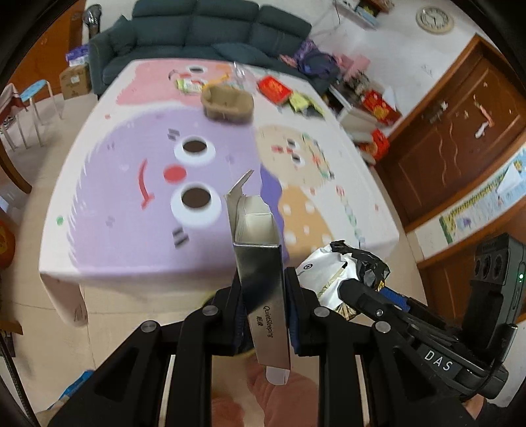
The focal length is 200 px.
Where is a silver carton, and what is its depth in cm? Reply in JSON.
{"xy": [259, 262], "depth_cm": 8.0}
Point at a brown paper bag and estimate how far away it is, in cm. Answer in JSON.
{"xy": [227, 101], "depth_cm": 36.3}
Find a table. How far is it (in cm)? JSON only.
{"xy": [98, 183], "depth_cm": 21.1}
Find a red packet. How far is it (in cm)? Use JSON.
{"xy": [274, 87], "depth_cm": 42.0}
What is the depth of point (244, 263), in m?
0.081
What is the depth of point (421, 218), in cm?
143.6
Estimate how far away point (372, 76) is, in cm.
158.3
